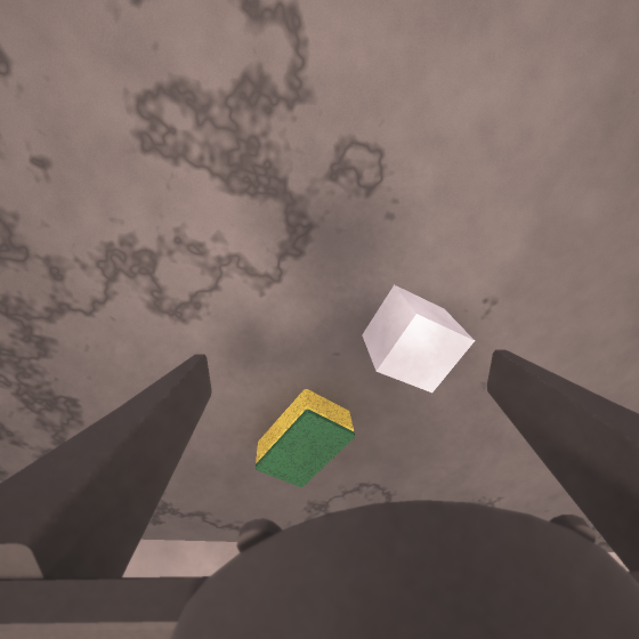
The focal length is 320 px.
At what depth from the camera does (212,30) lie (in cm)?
18.0

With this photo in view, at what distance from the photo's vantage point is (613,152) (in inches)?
8.99

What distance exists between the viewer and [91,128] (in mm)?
196

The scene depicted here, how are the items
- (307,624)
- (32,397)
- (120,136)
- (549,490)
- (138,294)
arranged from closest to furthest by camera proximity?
1. (307,624)
2. (120,136)
3. (138,294)
4. (32,397)
5. (549,490)

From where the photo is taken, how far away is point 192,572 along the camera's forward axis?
53.7 cm

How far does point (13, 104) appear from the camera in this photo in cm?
18.8

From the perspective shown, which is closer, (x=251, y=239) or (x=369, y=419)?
(x=251, y=239)

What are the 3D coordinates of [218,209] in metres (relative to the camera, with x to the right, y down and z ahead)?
(-0.070, -0.076, 0.224)

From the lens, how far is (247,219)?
229 mm

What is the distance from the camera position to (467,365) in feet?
1.013

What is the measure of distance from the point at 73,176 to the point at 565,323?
15.88 inches

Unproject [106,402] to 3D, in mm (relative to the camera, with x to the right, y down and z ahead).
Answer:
(-193, 75, 293)

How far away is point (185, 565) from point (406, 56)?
72.4 centimetres

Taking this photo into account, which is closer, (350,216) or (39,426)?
(350,216)

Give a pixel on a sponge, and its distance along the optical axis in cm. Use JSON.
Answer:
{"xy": [304, 439], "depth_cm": 29.0}

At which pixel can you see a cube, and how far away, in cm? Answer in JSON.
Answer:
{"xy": [414, 340], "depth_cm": 22.7}

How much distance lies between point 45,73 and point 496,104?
0.887 ft

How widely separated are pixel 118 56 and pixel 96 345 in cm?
20.1

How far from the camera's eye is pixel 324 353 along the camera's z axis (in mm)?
288
